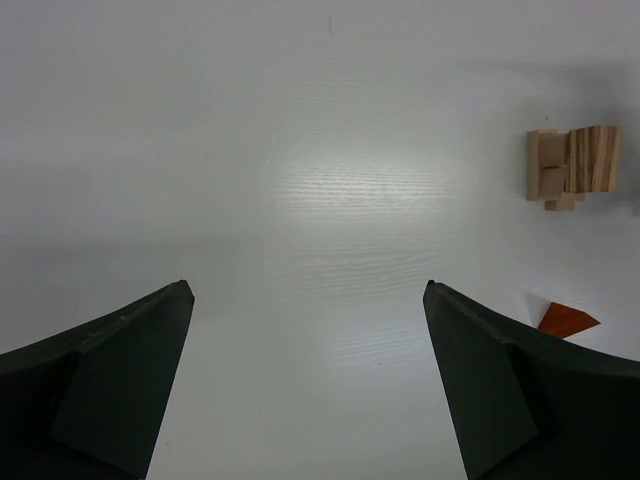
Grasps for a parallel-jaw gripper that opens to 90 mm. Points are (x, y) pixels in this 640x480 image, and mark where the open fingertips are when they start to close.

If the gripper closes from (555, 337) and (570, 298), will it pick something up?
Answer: Yes

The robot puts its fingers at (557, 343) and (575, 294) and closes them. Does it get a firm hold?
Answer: Yes

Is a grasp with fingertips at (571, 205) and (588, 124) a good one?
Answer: Yes

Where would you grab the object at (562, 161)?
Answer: [[559, 127], [592, 199]]

